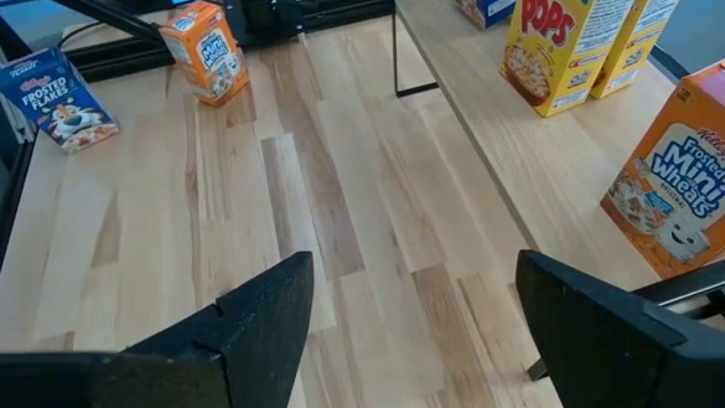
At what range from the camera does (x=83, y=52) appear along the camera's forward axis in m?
0.679

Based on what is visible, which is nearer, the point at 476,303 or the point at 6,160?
the point at 476,303

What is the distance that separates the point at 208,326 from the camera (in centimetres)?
6.7

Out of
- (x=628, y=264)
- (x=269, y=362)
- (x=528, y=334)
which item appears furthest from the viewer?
(x=528, y=334)

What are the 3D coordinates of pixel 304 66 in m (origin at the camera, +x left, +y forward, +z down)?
(0.092, 0.641, -0.220)

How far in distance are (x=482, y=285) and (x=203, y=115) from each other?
45.8 centimetres

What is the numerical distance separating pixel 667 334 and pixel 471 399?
13.49 inches

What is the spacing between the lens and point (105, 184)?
1.785 ft

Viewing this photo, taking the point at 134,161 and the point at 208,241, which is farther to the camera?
the point at 134,161

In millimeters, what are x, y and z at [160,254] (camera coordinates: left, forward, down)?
(233, 476, 59)

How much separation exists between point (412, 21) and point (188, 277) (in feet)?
1.233

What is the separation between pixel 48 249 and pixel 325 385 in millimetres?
376

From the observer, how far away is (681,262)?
23.4 centimetres

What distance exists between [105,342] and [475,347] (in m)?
0.375

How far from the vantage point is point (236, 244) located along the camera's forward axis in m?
0.474

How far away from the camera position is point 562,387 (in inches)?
3.28

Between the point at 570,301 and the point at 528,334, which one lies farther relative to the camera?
the point at 528,334

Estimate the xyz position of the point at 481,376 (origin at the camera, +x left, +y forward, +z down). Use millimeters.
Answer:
(-111, 370, 160)

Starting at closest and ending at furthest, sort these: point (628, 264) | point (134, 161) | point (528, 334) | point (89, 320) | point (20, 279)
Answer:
point (628, 264) < point (528, 334) < point (89, 320) < point (20, 279) < point (134, 161)

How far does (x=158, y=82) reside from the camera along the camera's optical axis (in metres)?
0.652

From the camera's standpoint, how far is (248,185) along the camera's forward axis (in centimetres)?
52.0

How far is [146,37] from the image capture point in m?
0.636

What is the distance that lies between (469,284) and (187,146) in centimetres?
41.9
